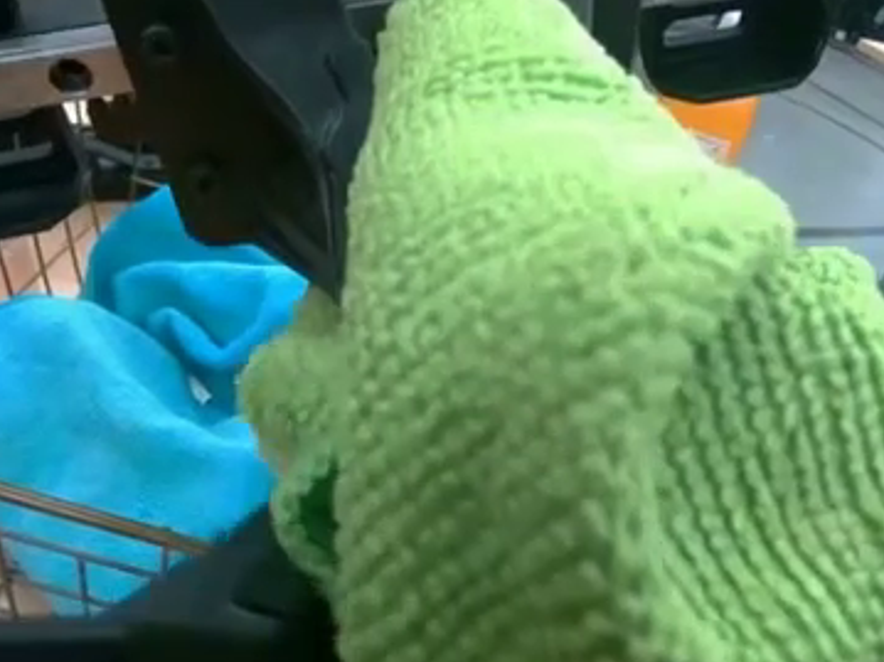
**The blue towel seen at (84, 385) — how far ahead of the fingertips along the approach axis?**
Approx. 200 millimeters.

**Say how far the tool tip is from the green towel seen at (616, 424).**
60 millimeters, roughly.

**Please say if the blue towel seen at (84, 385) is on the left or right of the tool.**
Left!

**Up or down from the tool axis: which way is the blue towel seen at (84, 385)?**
It's down.

